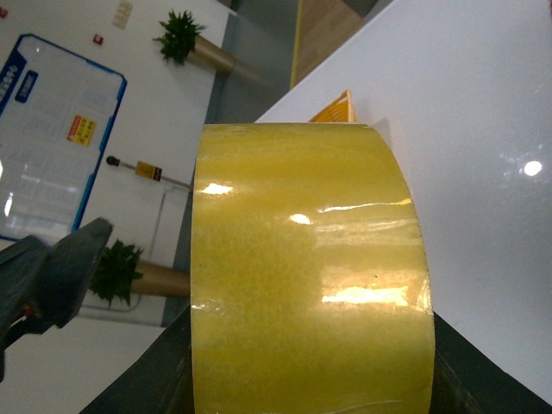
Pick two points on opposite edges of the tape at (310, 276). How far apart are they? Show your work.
Physical size ≈ 4.7 cm
Opposite edges: (191, 268), (427, 268)
Apparent size = 427 - 191 = 236 px
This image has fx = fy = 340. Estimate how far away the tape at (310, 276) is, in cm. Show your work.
Distance = focal length × physical size / apparent size = 340 × 4.7 / 236 = 6.8 cm
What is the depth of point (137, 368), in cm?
6.4
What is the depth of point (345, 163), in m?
0.079
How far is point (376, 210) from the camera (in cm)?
7.3
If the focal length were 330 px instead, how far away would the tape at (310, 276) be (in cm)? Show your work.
Distance = focal length × physical size / apparent size = 330 × 4.7 / 236 = 6.6 cm
